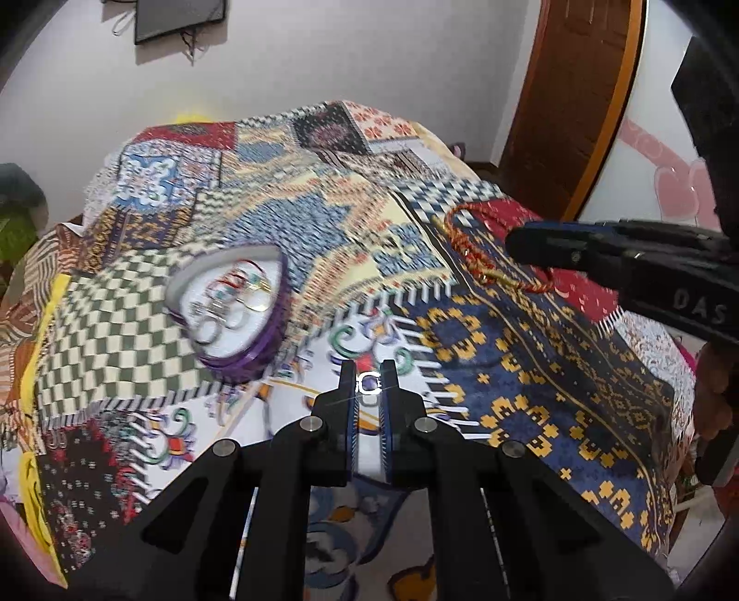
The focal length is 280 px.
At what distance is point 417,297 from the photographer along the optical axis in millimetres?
181

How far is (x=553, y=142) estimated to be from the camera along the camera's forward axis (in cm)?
133.2

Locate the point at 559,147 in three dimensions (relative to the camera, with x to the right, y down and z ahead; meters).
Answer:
(1.186, -0.943, 1.300)

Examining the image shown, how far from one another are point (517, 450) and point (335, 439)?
52 millimetres

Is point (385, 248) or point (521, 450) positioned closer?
point (521, 450)

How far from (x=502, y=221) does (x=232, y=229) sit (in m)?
0.29

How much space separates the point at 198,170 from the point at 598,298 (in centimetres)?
59.2

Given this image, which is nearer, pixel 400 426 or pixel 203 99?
pixel 400 426

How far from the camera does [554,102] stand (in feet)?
3.94

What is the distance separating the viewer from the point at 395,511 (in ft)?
0.30

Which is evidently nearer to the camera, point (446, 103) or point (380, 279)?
point (380, 279)

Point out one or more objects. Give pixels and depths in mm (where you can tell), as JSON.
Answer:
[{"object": "patchwork bedspread", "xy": [323, 222], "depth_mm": 255}, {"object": "purple heart-shaped box", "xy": [233, 307], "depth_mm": 175}, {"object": "bracelet", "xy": [467, 244]}, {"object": "wooden door", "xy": [568, 101], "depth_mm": 1107}, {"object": "small silver ring", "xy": [368, 383]}]

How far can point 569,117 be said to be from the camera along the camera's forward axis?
45.27 inches

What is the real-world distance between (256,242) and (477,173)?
6.777 feet

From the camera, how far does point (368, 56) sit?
3.341ft

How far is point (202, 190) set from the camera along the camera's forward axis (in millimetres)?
371

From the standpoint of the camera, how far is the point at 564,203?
1.38 m

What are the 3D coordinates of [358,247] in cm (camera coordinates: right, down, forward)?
(-0.9, -4.0, 22.2)
